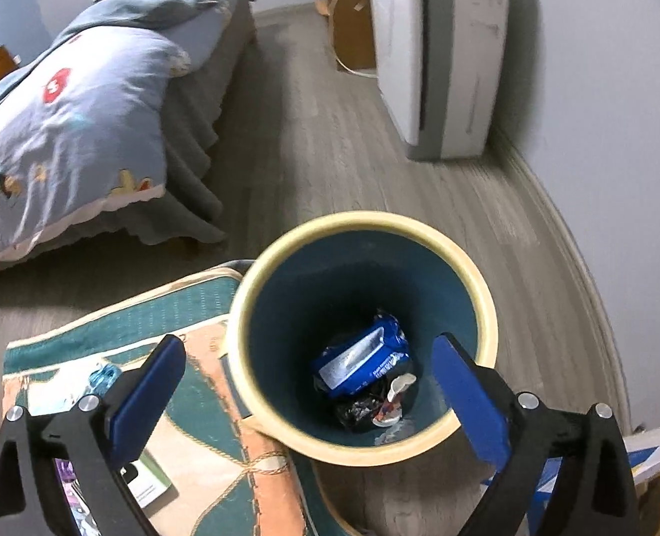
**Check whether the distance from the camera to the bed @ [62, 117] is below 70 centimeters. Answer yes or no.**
Yes

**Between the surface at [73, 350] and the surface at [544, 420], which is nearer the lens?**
The surface at [544, 420]

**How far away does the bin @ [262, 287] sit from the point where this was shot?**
32 centimeters

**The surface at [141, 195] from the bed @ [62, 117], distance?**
20 centimeters

